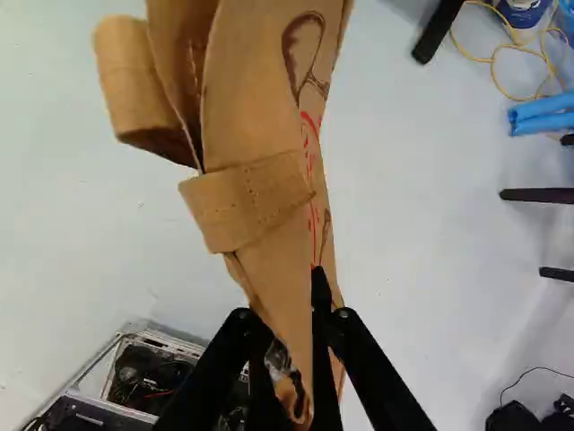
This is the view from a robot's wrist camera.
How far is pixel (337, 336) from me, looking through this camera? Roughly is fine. About 12 centimetres.
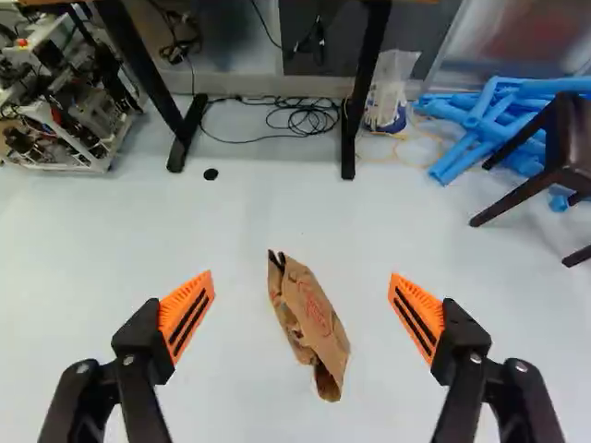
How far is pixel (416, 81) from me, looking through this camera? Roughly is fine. About 125 centimetres.
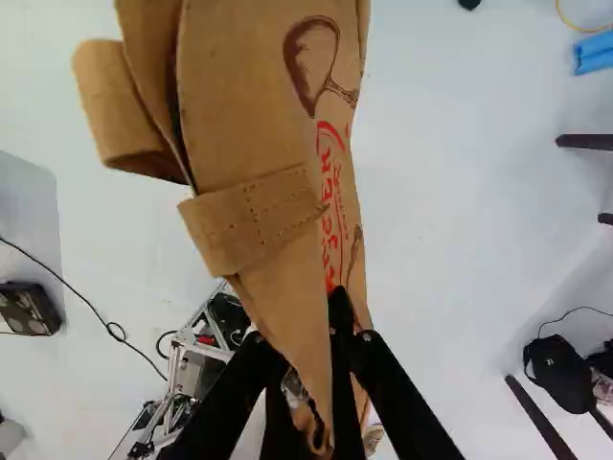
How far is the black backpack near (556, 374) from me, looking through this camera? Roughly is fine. About 108 centimetres.
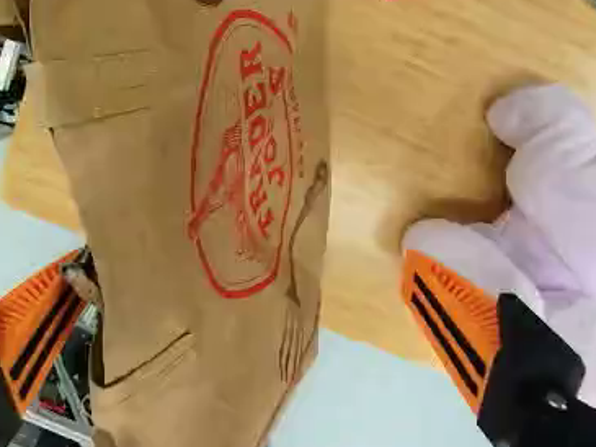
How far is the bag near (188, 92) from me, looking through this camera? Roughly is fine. About 16 centimetres.
